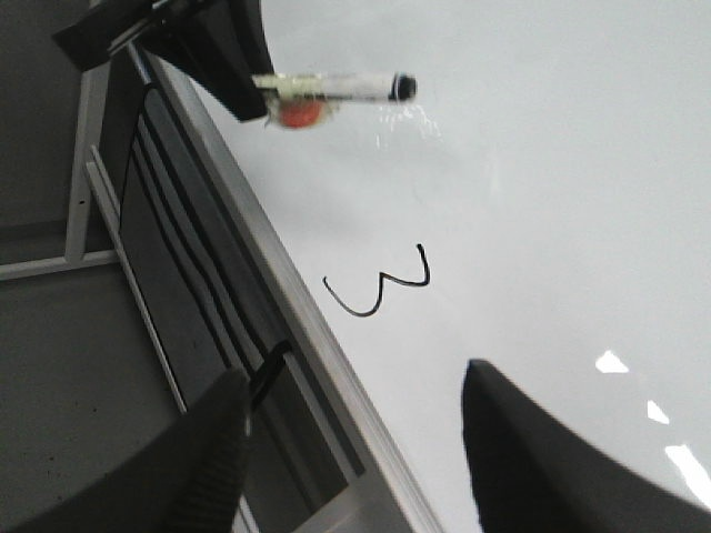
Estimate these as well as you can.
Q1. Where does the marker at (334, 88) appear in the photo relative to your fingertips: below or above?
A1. In the photo, the marker at (334, 88) is above the fingertips.

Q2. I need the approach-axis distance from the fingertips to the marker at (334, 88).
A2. That'd be 199 millimetres.

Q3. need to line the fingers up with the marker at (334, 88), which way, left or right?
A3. For the marker at (334, 88), it's left.

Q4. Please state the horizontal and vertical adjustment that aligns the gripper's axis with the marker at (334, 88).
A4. Go 11 millimetres left and 52 millimetres up.

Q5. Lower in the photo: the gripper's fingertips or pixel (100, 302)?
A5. The gripper's fingertips are lower in the photo.

